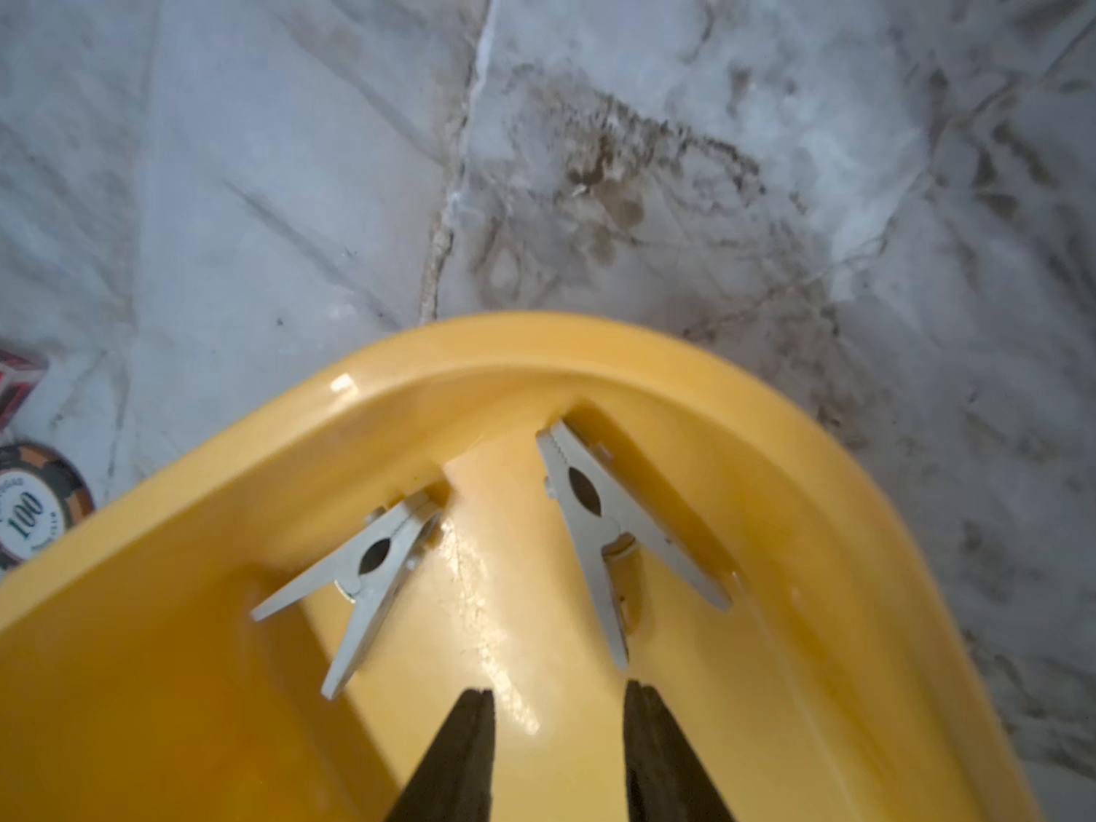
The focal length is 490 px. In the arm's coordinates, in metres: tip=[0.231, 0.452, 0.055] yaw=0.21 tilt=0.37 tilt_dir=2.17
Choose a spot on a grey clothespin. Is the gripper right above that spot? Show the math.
Grey clothespin: at (369, 566)
Going straight down, the gripper lands at: (581, 630)
Gap right in the picture ≈ -0.052 m
Gap up in the picture ≈ 0.017 m
Picture right, in the arm's axes = (cos(yaw), sin(yaw)) = (cos(0.21), sin(0.21)) = (0.978, 0.208)
Picture up, in the arm's axes = (-sin(yaw), cos(yaw)) = (-0.208, 0.978)
Move = gap right × picture right + gap up × picture up = -0.052 × (0.978, 0.208) + 0.017 × (-0.208, 0.978) = (-0.054, 0.006) m
Target = tip + move = (0.231, 0.452) + (-0.054, 0.006) = (0.177, 0.458) m
Length of the move = √((-0.054)² + 0.006²) = 0.054 m
Lined up (within 0.02 m)? 0.054 ≥ 0.02, so no
